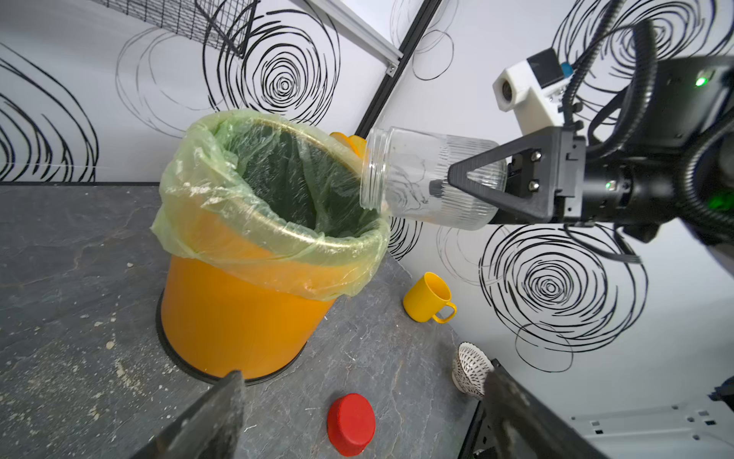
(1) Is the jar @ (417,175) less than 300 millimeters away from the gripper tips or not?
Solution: yep
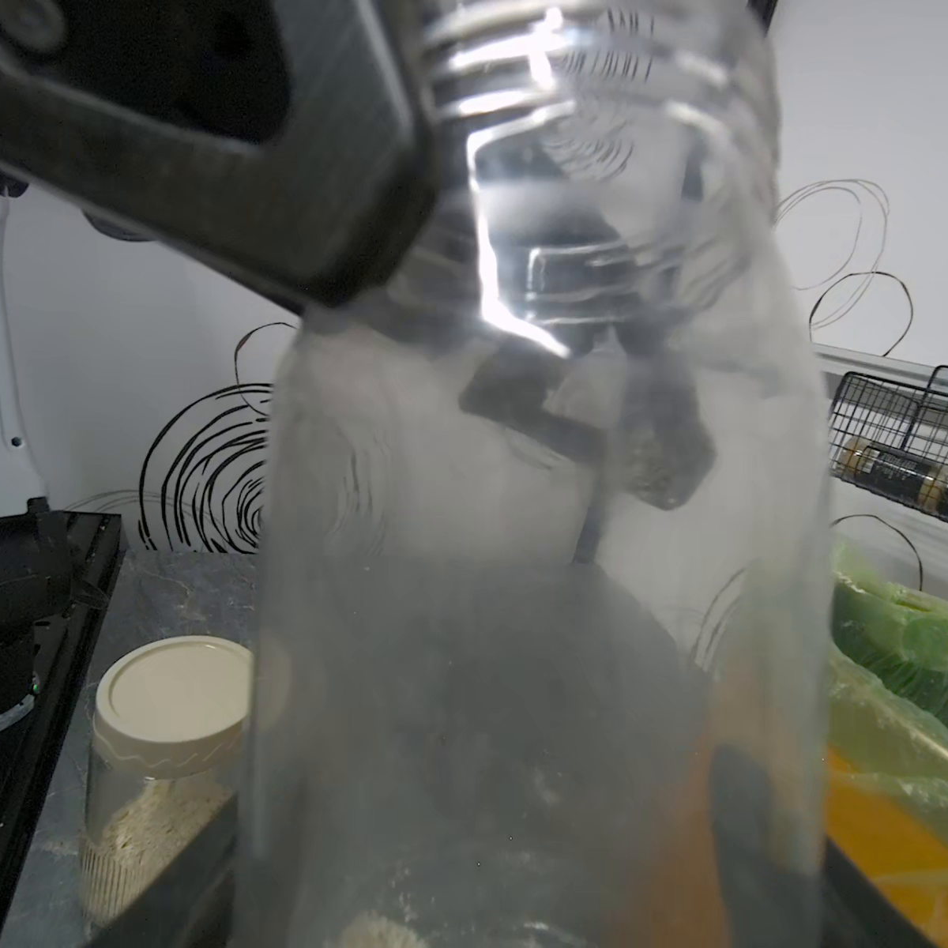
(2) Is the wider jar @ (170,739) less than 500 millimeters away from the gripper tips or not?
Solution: yep
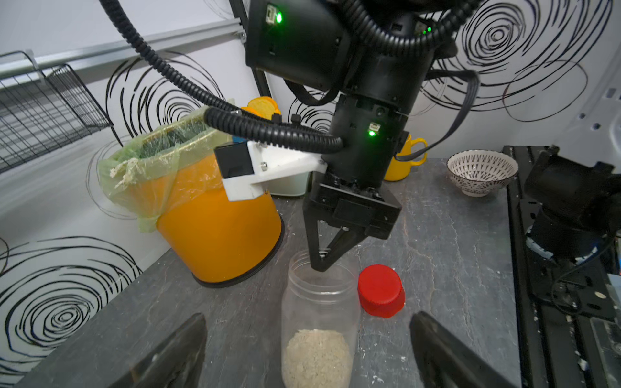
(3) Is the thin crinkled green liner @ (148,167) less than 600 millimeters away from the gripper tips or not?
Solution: yep
